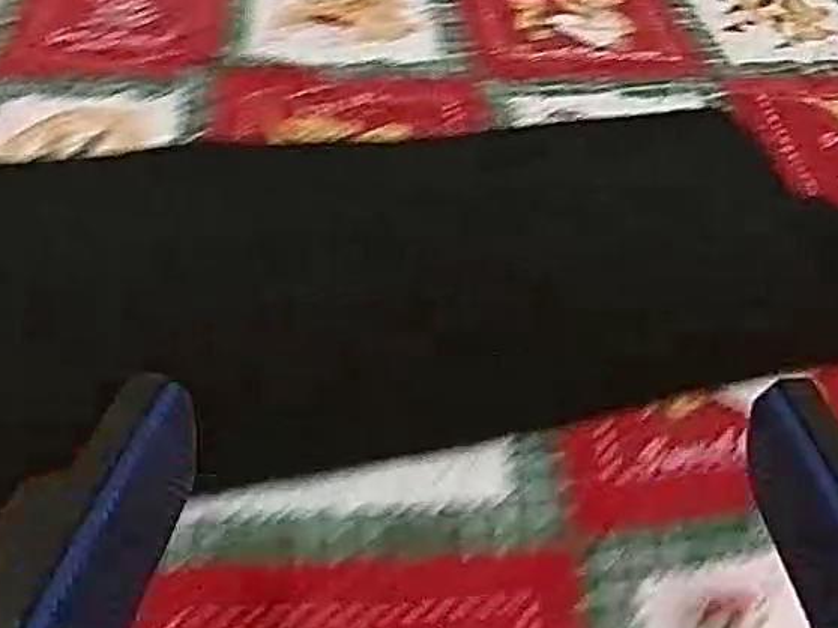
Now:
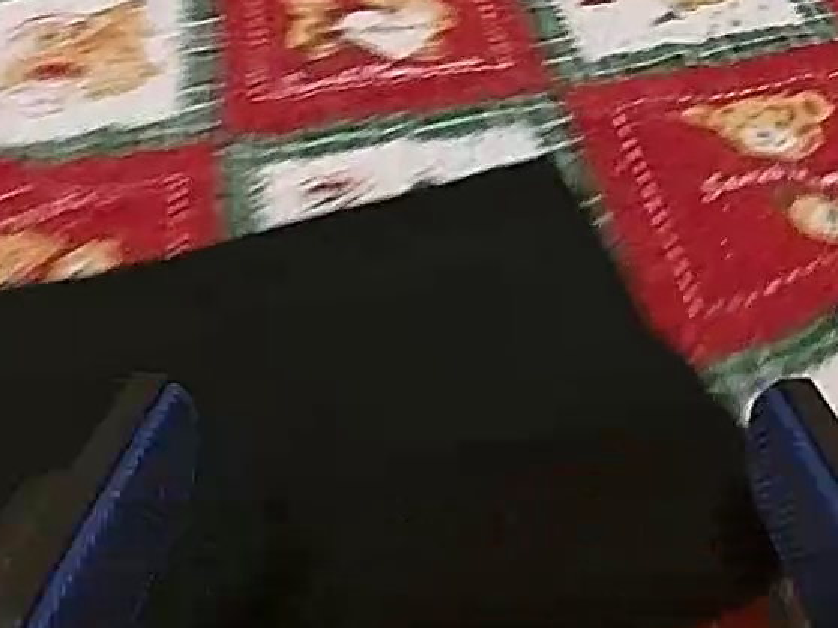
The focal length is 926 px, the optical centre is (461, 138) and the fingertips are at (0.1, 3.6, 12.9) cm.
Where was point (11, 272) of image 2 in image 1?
[326, 135]
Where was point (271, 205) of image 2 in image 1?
[523, 116]
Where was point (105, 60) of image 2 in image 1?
[368, 18]
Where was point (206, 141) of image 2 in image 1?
[464, 77]
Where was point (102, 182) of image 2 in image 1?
[387, 92]
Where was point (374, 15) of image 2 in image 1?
[575, 18]
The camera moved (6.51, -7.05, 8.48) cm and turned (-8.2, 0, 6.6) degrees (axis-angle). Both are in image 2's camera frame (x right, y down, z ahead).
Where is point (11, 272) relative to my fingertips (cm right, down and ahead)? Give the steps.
Match in image 1: (326, 135)
Lens distortion: too large to triangulate
Estimated depth ≈ 21.1 cm
Right of the camera ≈ -11.3 cm
Down from the camera ≈ 3.4 cm
From the fingertips = (right, down, depth) − fingertips = (-11.3, 3.4, 21.1) − (0.1, 3.6, 12.9) = (-11.4, -0.2, 8.2) cm
Is that point where the fingertips would close? no
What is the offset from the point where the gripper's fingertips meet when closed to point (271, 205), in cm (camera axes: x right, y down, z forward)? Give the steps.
Match in image 1: (523, 116)
Lens distortion: small
Corrected for the turn = (523, 116) rotated by (8.2, 0, -6.6) degrees = (513, -25)
Parallax in x = 513 − 271 = 242 px
Pixels from centre = 513 − 461 = 52 px
Depth = (focal length × move right − pixels from centre × move ahead) ÷ parallax = (926 × 6.51 − 52 × 8.48) ÷ 242 = (6028.26 − 440.96) ÷ 242 = 5587.3 ÷ 242 = 23.1 cm
Right of the camera = (x − centre x) × depth ÷ focal length = (271 − 461) × 23.1 ÷ 926 = -4.7 cm
Down from the camera = (y − centre y) × depth ÷ focal length = (205 − 138) × 23.1 ÷ 926 = 1.7 cm
From the fingertips = (right, down, depth) − fingertips = (-4.7, 1.7, 23.1) − (0.1, 3.6, 12.9) = (-4.8, -1.9, 10.2) cm
Is that point where the fingertips would close? no
